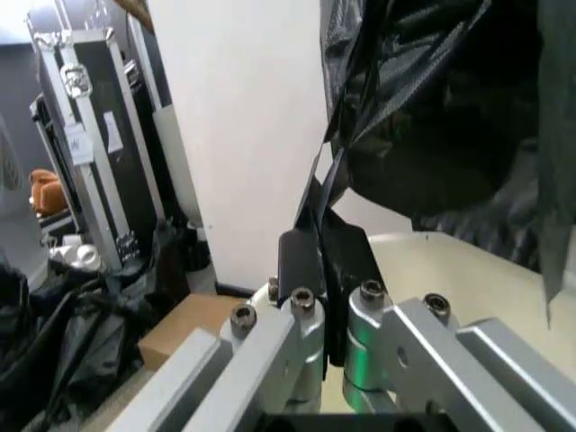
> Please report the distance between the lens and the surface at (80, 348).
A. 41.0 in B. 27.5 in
B.
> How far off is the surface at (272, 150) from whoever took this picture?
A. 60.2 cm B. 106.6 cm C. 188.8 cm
A.
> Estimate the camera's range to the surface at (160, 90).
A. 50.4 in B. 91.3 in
A.
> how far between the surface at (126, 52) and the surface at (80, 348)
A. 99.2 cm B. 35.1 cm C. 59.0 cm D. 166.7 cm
A.
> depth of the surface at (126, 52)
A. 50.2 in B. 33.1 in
A.
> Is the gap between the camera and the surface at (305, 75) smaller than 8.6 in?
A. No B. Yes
A.
